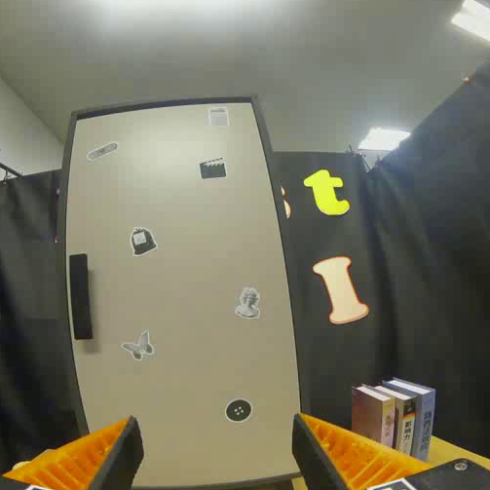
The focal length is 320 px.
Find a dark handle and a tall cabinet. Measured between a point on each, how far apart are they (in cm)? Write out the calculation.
Dark handle: at (81, 297), depth ~ 42.8 cm
Tall cabinet: at (182, 304), depth ~ 44.4 cm
Difference across the image ~ 14.6 cm
Depth difference = 44.4 - 42.8 = 1.6 cm
Distance = sqrt(difference across the image**2 + depth difference**2) = sqrt(14.6**2 + 1.6**2) = 14.7 cm
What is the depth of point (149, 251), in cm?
45.2
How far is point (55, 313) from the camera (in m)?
1.123
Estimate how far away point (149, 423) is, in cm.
41.6
